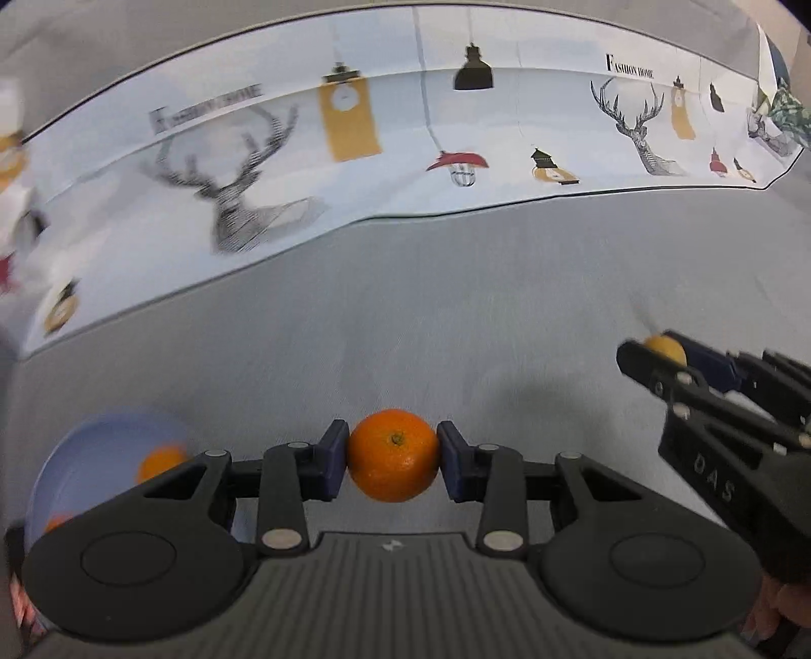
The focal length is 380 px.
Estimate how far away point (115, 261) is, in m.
0.337
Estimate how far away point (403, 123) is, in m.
0.410
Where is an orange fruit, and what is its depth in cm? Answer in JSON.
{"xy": [393, 449], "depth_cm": 12.3}
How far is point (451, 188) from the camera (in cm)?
37.2
